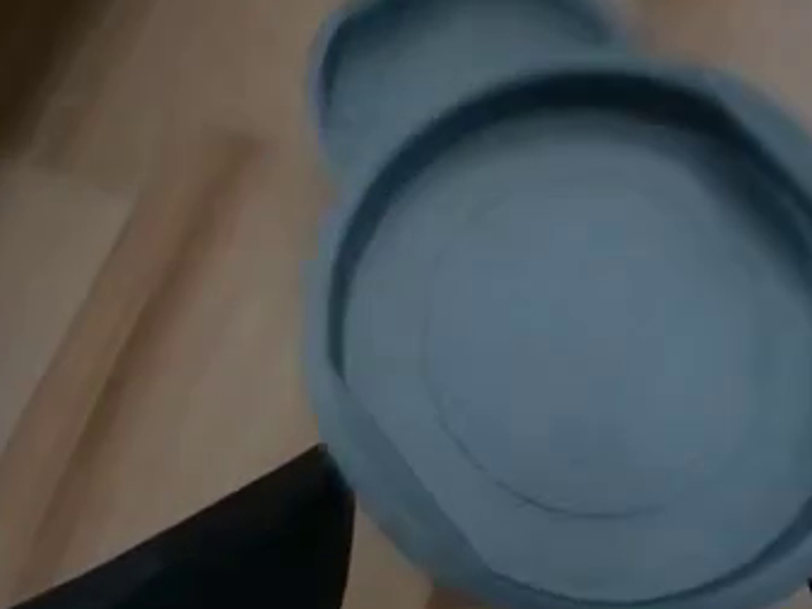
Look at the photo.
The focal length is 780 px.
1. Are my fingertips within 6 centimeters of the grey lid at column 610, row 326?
yes
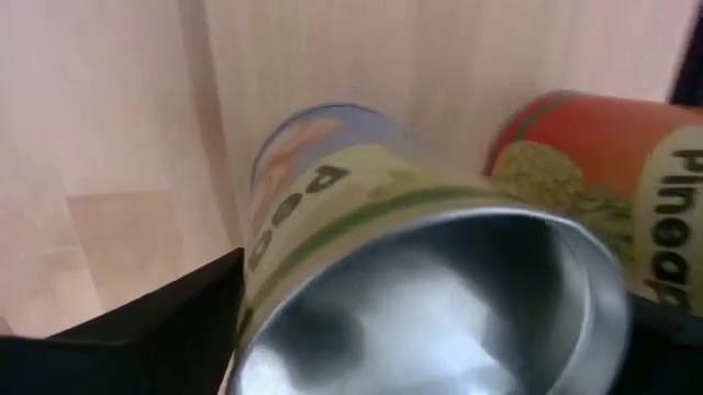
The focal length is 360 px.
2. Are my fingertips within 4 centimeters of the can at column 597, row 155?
no
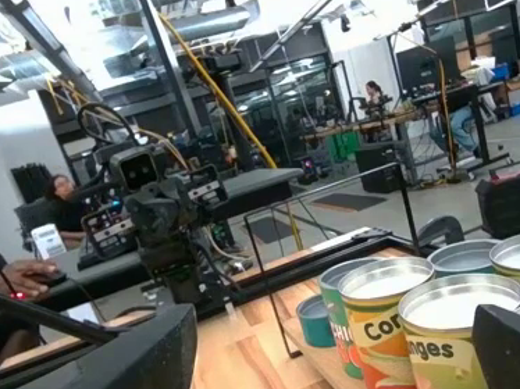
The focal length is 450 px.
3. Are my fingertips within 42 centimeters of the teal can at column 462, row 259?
yes
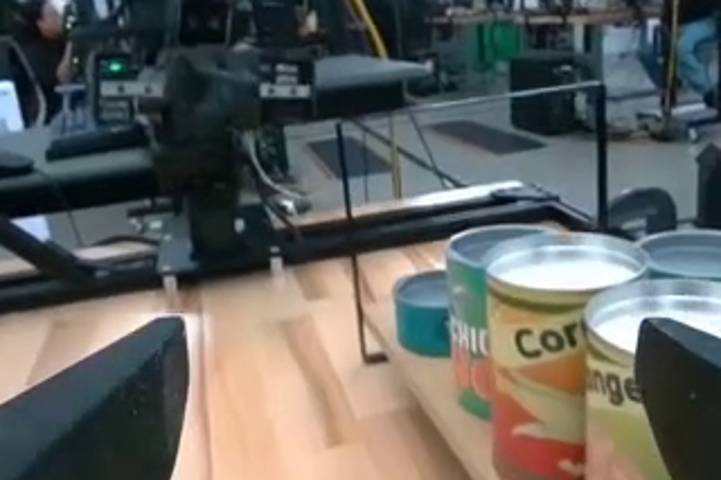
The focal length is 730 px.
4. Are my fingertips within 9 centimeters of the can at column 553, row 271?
no
